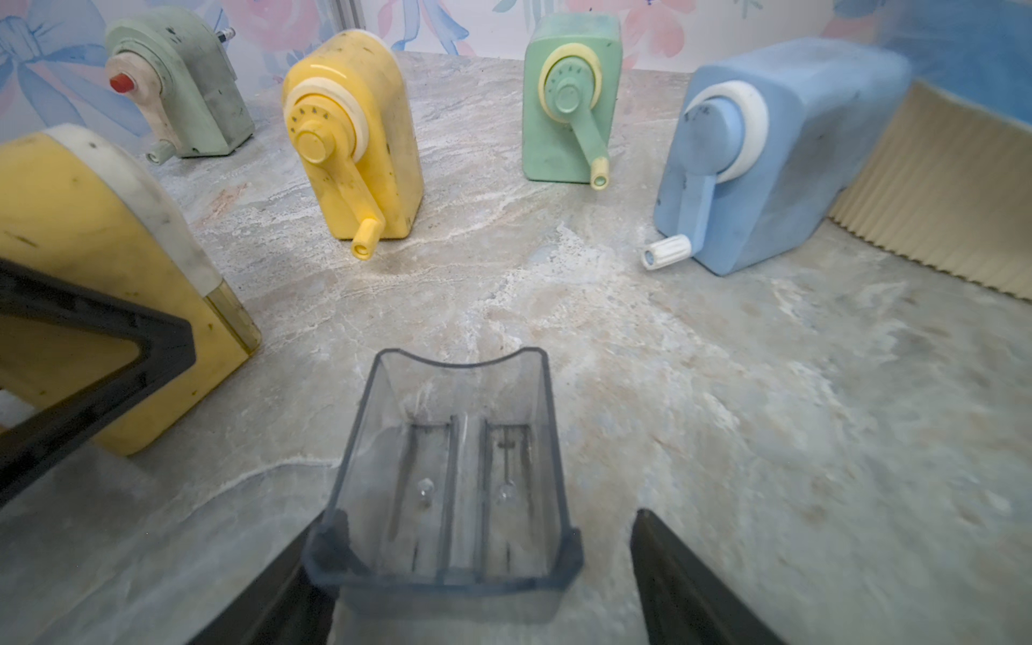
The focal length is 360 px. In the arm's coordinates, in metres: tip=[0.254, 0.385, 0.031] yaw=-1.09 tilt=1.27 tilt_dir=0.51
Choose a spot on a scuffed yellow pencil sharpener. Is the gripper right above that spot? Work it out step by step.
Scuffed yellow pencil sharpener: pixel (94, 268)
Where the gripper would land: (499, 551)
Error right in the image ≈ -0.115 m
Error up in the image ≈ 0.051 m
Image right, in the arm's axes = (cos(yaw), sin(yaw)) = (cos(-1.09), sin(-1.09)) = (0.462, -0.887)
Image up, in the arm's axes = (-sin(yaw), cos(yaw)) = (0.887, 0.462)
Move = error right × image right + error up × image up = -0.115 × (0.462, -0.887) + 0.051 × (0.887, 0.462) = (-0.008, 0.126) m
New position = tip + move = (0.254, 0.385) + (-0.008, 0.126) = (0.246, 0.511) m
Distance to move = √((-0.008)² + 0.126²) = 0.126 m
Lined up (within 0.02 m)? 0.126 ≥ 0.02, so no
